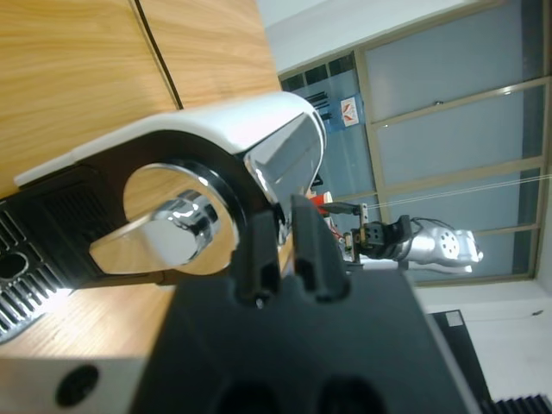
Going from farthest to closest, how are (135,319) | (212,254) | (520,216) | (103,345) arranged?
1. (520,216)
2. (135,319)
3. (103,345)
4. (212,254)

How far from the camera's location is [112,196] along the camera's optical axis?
145 millimetres

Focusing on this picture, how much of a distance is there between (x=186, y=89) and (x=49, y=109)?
22.7 cm

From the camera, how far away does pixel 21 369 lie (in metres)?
0.18

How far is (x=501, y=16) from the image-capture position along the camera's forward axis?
1.60 meters

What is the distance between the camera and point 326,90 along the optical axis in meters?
2.08

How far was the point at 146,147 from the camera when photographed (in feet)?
0.40

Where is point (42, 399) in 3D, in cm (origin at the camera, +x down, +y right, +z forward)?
(13.9, -18.9, 19.2)

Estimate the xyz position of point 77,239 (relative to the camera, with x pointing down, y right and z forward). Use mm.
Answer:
(11, -140, 174)

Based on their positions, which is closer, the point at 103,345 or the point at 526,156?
the point at 103,345

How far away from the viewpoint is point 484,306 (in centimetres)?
232.1

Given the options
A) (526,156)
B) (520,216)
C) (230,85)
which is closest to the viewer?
(230,85)

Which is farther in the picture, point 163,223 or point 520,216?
point 520,216

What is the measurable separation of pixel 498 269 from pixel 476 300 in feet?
1.29

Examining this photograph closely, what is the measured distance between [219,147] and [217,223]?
0.04 meters

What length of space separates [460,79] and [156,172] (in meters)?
2.41

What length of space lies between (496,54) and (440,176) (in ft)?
2.98

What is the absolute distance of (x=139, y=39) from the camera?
33.9 cm

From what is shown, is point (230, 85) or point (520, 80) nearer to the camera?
point (230, 85)

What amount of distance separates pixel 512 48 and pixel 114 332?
2.59 meters

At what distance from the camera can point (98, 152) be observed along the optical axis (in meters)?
0.13

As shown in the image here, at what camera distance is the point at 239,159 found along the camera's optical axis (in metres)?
0.11

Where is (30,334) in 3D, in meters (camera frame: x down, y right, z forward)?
(0.086, -0.196, 0.194)
